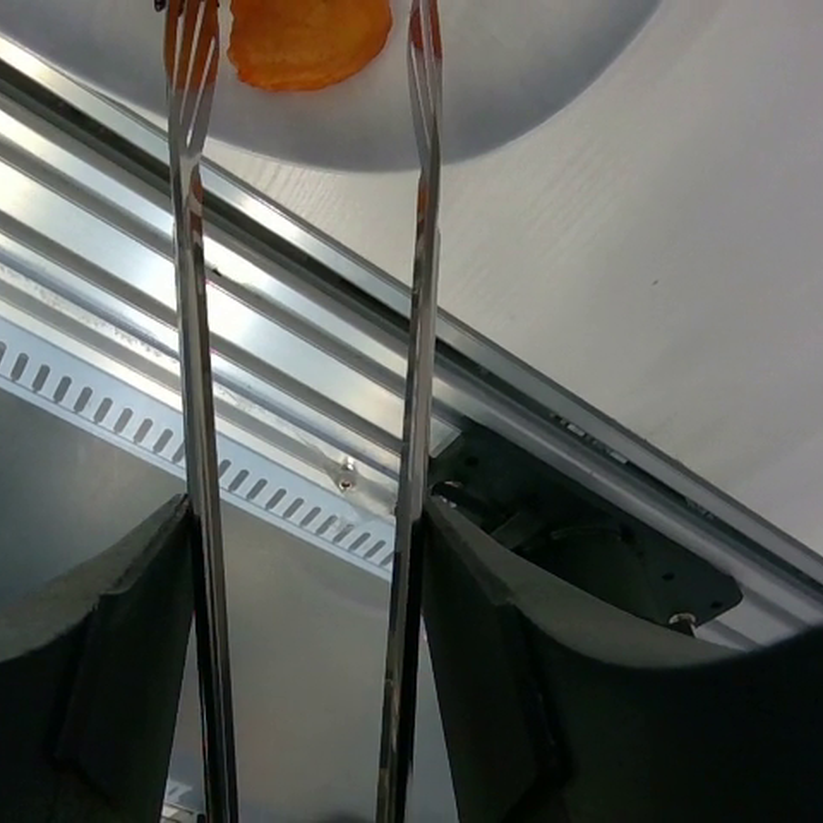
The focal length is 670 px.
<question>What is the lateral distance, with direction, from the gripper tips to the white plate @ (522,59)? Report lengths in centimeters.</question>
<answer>6.8 centimeters to the right, approximately.</answer>
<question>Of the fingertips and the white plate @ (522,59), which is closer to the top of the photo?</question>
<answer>The white plate @ (522,59) is nearer the top of the photo than the fingertips.</answer>
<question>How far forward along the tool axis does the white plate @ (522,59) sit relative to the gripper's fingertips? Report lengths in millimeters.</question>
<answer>I'd say 140 millimeters.</answer>
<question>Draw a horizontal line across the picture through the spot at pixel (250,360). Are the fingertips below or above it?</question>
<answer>The fingertips appear below the spot at pixel (250,360) in the picture.</answer>
